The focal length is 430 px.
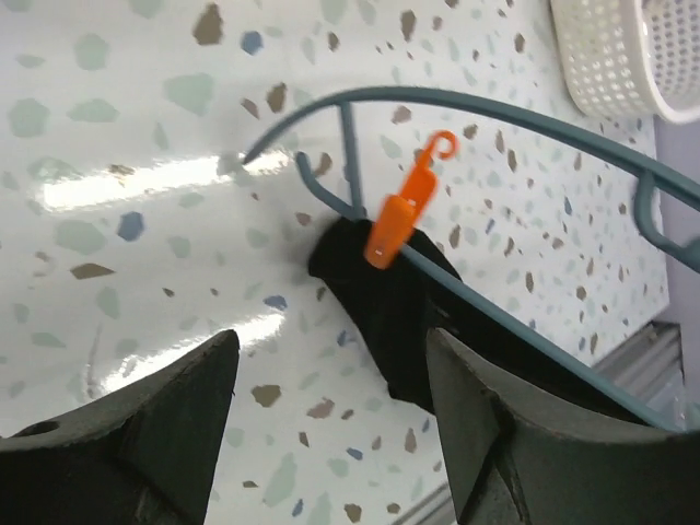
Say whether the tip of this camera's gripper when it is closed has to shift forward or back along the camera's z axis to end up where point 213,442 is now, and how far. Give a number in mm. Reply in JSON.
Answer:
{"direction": "back", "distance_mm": 27}

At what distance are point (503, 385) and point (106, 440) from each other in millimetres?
77

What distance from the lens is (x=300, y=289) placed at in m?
0.281

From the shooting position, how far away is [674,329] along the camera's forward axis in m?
0.618

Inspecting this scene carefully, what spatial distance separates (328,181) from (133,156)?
11.9 centimetres

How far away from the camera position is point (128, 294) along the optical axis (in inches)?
8.84

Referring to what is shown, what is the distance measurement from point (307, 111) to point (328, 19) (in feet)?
0.380

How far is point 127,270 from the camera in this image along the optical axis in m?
0.224

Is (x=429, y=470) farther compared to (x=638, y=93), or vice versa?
(x=638, y=93)

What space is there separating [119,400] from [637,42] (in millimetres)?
452

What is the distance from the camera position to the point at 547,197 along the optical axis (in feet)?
1.425

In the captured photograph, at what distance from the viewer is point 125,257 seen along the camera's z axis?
22.3 centimetres

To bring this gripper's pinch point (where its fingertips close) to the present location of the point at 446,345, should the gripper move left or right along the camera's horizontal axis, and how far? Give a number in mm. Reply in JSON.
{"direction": "right", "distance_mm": 34}

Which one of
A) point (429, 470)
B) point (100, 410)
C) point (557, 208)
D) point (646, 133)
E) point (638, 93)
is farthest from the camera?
point (646, 133)

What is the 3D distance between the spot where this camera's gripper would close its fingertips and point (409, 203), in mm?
69

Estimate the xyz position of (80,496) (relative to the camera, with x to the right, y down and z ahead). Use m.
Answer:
(-0.040, 0.034, 0.062)

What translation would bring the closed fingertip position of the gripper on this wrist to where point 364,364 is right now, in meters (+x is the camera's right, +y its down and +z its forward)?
(0.014, 0.048, 0.163)

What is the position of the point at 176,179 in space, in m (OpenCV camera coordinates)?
(-0.100, -0.048, 0.236)

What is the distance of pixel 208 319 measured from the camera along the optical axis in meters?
0.248

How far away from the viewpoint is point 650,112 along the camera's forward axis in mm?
401

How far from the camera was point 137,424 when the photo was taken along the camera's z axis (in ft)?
0.256

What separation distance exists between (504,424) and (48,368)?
220 mm

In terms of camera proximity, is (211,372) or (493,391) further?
(211,372)

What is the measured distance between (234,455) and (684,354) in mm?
670

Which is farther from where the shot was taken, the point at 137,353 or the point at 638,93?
the point at 638,93

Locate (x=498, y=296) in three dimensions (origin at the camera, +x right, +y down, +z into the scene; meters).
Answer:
(0.131, 0.029, 0.394)

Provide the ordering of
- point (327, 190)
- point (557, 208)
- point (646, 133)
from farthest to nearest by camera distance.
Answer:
point (646, 133)
point (557, 208)
point (327, 190)
